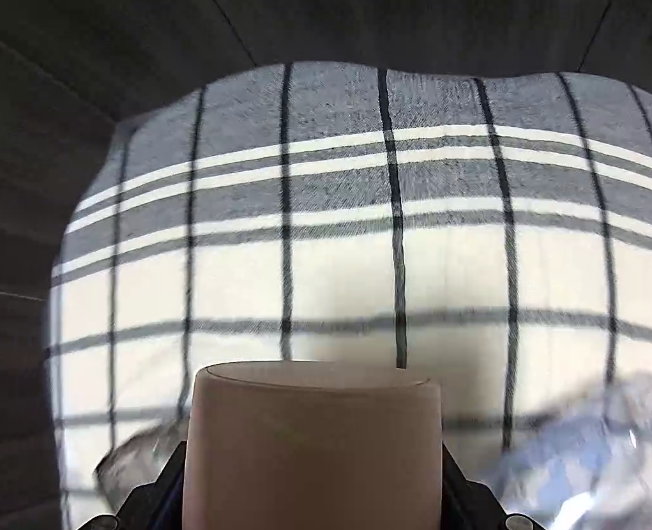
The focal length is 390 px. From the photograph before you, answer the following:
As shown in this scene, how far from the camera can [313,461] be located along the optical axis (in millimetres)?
64

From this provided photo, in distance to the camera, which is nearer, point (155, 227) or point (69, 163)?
point (155, 227)

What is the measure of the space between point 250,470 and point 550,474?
17.6 cm

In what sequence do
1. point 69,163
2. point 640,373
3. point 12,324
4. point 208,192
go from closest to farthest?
point 640,373
point 208,192
point 12,324
point 69,163

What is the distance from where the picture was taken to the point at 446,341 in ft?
0.619

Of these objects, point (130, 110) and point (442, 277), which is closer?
point (442, 277)

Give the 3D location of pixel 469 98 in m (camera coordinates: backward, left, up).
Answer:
(-0.218, -0.088, 0.107)

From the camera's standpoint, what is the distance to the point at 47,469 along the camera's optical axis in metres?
0.550

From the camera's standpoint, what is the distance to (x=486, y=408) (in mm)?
177

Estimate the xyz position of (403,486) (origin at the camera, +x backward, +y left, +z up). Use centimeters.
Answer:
(-6.8, -1.6, -4.3)

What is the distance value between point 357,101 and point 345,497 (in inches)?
8.83

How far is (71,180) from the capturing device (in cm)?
69.0

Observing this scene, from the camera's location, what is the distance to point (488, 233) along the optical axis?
0.197 meters

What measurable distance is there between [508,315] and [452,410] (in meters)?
0.057

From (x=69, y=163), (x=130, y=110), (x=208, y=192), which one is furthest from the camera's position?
(x=130, y=110)

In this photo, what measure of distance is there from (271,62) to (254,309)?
615mm

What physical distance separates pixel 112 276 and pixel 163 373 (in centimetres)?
8.1

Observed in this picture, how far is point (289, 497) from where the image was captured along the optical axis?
0.202 ft

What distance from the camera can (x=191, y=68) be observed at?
0.667m

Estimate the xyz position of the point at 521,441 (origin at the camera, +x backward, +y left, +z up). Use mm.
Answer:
(-169, -103, -85)

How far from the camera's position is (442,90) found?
0.223 m

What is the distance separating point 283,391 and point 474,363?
0.472ft

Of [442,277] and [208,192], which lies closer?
[442,277]
